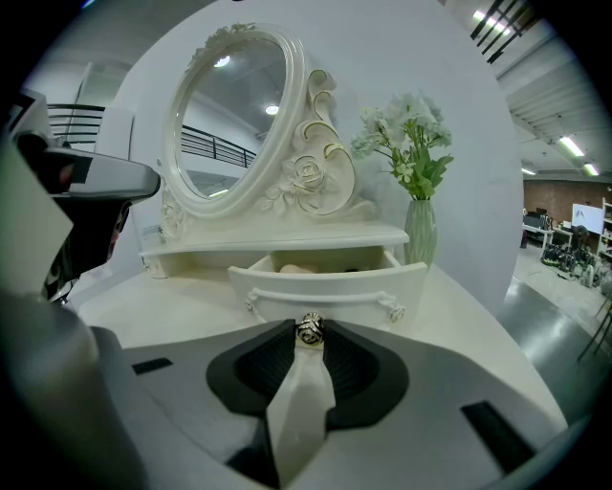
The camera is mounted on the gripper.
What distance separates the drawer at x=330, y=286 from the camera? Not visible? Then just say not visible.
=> Approx. 0.105 m.
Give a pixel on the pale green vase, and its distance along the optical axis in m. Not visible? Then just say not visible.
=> x=420, y=234, 0.185 m
